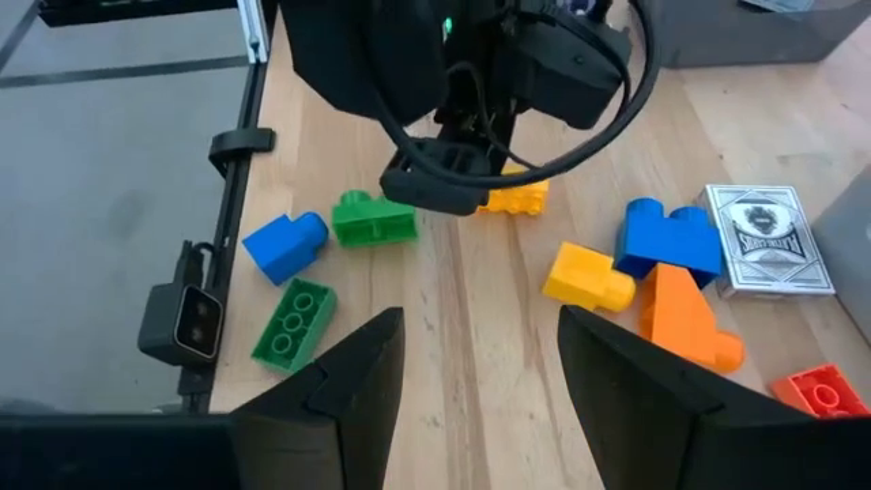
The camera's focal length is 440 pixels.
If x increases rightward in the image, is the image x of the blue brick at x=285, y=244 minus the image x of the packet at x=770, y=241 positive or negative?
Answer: negative
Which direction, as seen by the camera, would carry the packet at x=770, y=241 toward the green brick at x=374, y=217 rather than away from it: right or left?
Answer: left
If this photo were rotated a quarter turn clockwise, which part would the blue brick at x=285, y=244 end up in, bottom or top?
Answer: top
